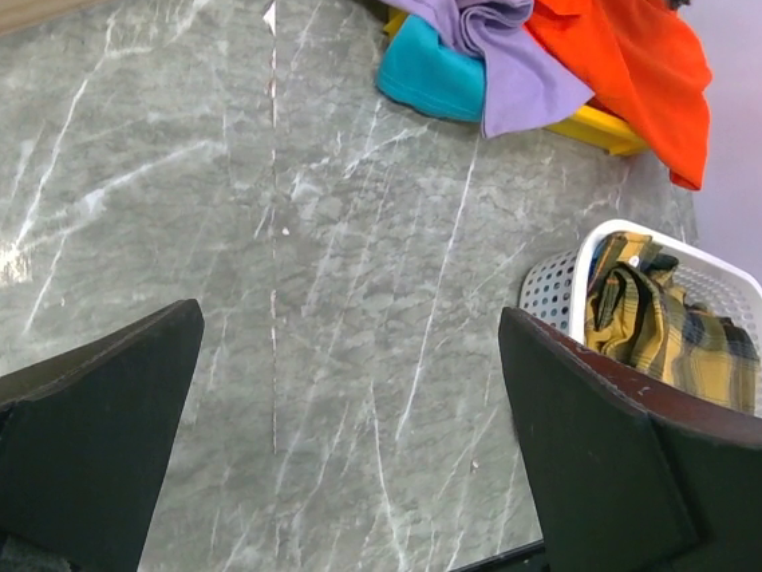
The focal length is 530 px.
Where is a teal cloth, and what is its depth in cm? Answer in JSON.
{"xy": [423, 75], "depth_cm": 39.8}
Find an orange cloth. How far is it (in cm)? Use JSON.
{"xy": [615, 32], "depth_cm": 48.7}
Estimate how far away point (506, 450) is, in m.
0.449
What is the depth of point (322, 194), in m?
0.389
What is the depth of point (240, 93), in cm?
36.6
